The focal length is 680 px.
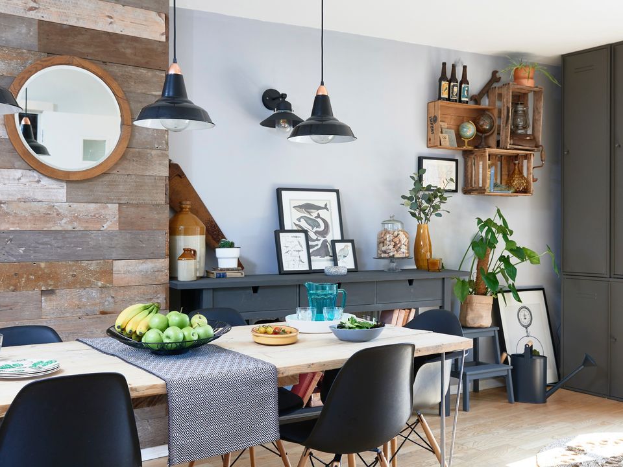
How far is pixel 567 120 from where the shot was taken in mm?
5189

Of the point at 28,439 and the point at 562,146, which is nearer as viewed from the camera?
the point at 28,439

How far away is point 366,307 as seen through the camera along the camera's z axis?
4194mm

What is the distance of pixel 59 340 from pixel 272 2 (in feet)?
7.43

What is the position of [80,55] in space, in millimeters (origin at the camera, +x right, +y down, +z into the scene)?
(-1151, -891, 3483)

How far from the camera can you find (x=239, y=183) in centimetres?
426

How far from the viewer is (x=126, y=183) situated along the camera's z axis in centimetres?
361

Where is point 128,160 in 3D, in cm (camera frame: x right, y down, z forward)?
(-95, -38, 361)

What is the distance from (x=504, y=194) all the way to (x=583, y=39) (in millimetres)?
1226

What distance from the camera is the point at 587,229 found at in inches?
198

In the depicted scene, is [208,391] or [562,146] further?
[562,146]

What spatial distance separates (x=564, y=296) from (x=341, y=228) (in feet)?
6.46

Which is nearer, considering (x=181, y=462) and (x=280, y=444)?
(x=181, y=462)

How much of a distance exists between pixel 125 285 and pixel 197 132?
105 cm

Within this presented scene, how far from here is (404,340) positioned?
2705 millimetres

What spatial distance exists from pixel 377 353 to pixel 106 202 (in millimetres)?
1898

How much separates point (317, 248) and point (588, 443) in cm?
199

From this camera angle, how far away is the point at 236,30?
4251 millimetres

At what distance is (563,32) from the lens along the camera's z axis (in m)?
4.53

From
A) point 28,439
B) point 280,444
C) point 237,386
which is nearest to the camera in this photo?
point 28,439

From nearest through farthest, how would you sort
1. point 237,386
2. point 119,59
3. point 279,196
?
point 237,386 < point 119,59 < point 279,196

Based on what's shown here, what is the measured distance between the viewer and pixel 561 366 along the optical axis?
521 cm

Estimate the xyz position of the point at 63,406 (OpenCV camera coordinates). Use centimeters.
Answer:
(-64, 45, 181)
